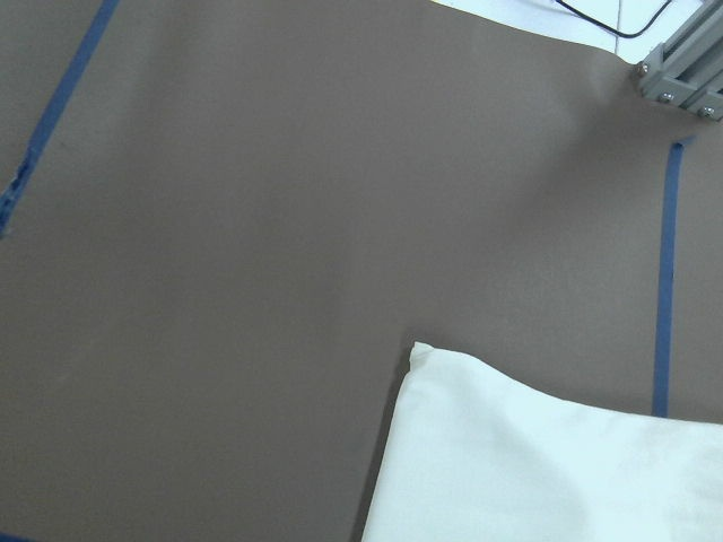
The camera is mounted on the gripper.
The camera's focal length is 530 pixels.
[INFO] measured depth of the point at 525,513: 285 mm
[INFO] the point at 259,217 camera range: 313 mm
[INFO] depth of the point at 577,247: 341 mm
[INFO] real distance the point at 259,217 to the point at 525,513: 224 mm
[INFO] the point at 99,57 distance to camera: 329 mm
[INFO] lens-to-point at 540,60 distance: 383 mm
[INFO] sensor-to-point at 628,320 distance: 331 mm
